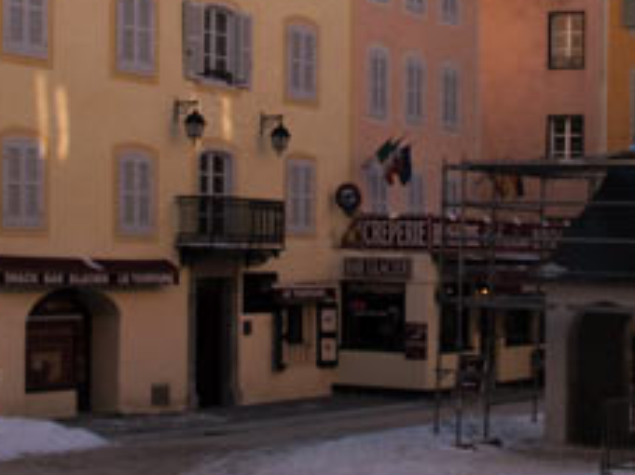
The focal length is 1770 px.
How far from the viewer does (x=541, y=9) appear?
49.2 metres

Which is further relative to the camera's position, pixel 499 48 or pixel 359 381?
pixel 499 48

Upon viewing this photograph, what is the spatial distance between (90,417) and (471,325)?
1160 cm

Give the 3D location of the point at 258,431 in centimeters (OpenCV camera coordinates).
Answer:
(-94, 314, 2889)

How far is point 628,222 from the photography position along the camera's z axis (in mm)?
24044

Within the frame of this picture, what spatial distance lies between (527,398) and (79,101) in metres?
11.6

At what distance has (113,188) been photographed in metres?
30.4

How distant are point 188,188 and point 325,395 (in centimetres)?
625

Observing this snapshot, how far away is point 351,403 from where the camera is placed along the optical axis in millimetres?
34571

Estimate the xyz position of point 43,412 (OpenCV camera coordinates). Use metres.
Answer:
(-4.43, 2.82, 29.16)

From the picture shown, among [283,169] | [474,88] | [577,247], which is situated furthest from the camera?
[474,88]

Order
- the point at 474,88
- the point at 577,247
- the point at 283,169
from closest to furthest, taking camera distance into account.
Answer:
the point at 577,247, the point at 283,169, the point at 474,88

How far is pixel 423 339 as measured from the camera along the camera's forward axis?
3612cm

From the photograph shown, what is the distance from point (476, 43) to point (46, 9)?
16683 millimetres

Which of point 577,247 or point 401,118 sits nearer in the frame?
point 577,247

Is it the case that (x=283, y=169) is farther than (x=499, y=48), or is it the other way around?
(x=499, y=48)

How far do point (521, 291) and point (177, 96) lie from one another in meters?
9.52

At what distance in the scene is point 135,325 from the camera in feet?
101

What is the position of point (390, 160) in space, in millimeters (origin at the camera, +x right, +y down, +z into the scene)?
(1584, -1674, 38468)

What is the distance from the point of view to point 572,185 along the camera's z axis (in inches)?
1965

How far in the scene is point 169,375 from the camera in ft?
103

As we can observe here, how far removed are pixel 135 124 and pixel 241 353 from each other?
17.5 ft

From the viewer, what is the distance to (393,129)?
129ft
